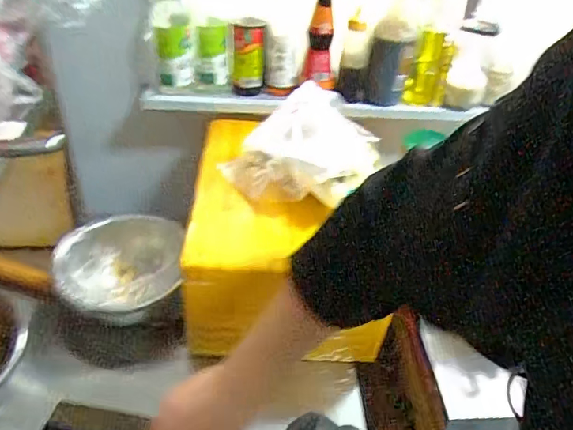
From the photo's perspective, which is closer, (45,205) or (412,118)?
(45,205)

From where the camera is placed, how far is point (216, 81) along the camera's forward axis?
86.4 cm

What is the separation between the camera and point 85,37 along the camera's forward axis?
0.704m

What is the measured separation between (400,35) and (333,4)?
0.455 ft

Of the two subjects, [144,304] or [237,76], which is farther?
[237,76]

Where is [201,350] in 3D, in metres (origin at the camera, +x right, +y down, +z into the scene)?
(-0.126, 0.203, 0.684)

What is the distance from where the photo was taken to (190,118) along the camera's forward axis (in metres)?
0.902

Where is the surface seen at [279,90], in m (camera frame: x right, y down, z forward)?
(-0.014, -0.242, 0.889)

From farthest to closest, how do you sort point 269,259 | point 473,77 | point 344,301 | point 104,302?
point 473,77 → point 104,302 → point 269,259 → point 344,301

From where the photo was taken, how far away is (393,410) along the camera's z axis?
751 millimetres

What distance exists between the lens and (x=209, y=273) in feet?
1.913

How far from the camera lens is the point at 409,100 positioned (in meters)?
0.888

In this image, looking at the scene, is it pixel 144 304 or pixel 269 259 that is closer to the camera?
pixel 269 259

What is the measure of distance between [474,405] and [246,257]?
387 mm

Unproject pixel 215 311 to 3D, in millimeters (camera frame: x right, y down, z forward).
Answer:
(-98, 133, 632)

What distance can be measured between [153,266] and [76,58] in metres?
0.384

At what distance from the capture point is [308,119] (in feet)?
2.020

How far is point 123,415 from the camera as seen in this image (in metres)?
0.605

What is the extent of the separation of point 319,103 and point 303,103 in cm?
3.7

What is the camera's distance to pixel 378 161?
0.667 m

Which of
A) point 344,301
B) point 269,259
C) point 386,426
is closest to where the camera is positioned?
point 344,301

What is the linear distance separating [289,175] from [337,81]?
0.360 metres

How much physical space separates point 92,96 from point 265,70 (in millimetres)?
333
